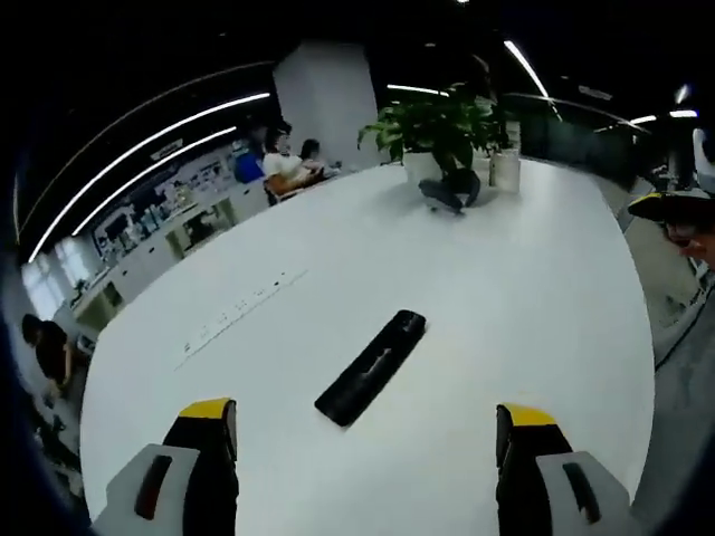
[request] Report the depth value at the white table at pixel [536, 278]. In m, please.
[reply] 0.291 meters
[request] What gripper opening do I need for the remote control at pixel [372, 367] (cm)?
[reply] 3.9 centimeters
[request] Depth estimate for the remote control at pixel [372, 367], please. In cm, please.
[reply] 22.5 centimeters
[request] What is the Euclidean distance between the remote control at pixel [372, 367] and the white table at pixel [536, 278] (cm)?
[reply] 27.3 centimeters
